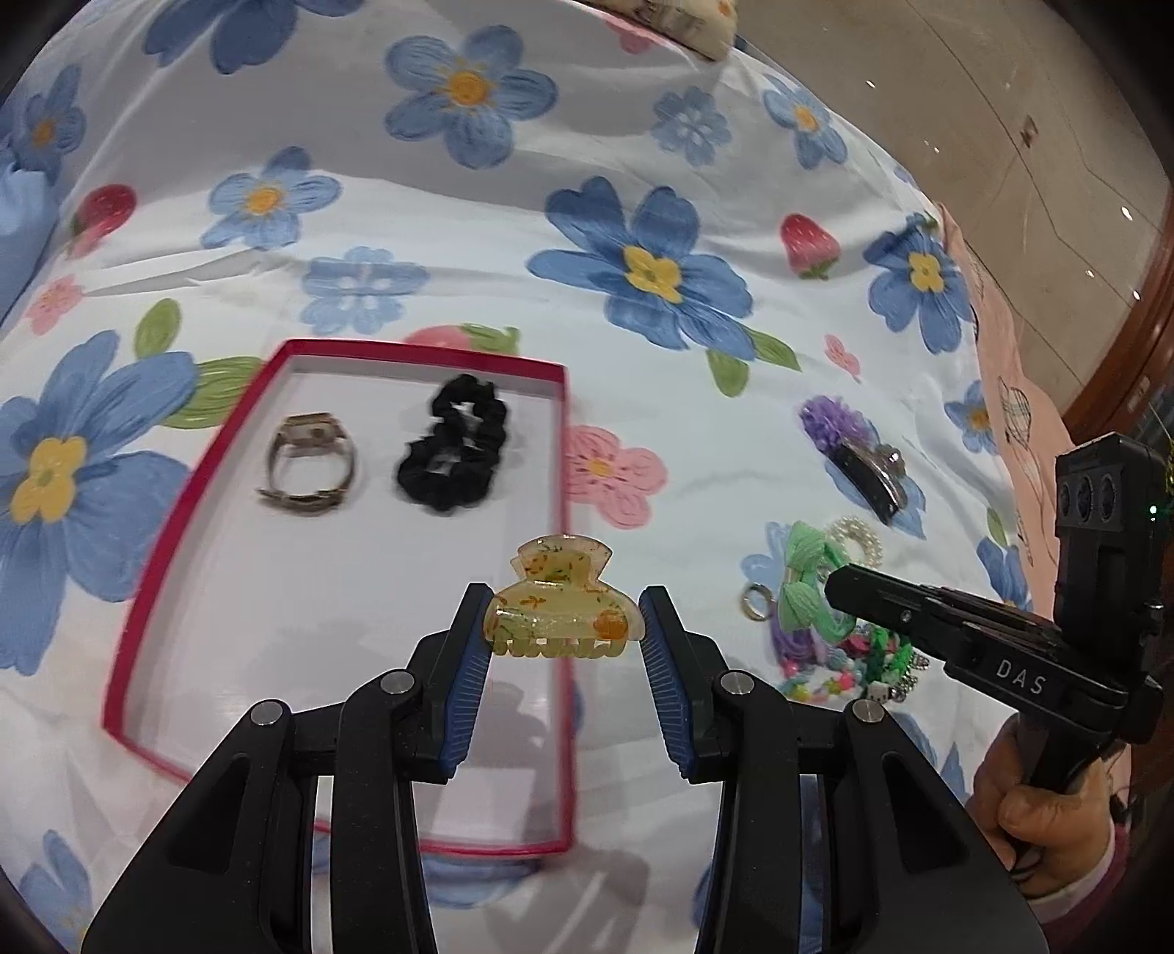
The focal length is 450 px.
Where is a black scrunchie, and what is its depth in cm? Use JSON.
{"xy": [453, 453], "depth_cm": 25.7}
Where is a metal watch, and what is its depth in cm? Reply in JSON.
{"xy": [309, 470], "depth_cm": 23.9}
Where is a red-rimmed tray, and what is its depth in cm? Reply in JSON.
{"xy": [184, 485], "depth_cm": 18.1}
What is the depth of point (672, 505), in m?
0.288
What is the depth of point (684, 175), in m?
0.450
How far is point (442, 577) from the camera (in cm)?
21.9
